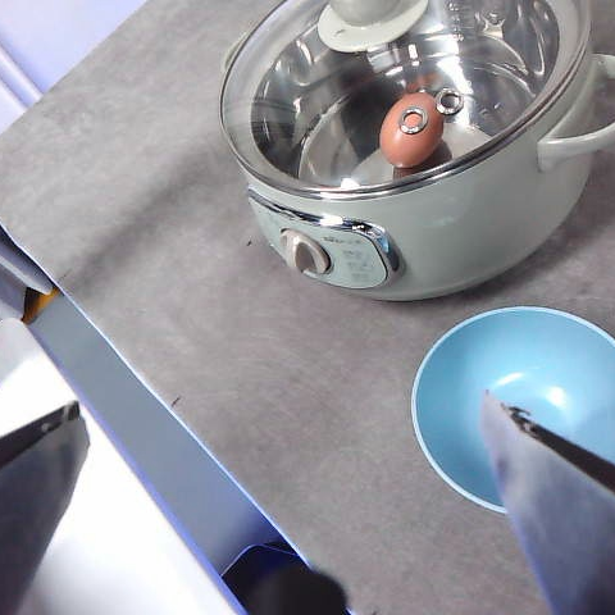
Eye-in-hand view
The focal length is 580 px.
Operator: Is the list [the brown egg at (405, 150), the lid] already sorted by image x from largest to smallest, with x growing rightward?
Robot: yes
Operator: If my eyes are on the brown egg at (405, 150) and I'm where the camera is, should I glance left or right to spot the lid?
Robot: left
Operator: What sign is the bowl at (542, 359)'s horizontal offset from centre if leftward counts as positive, positive or negative?
Robot: negative
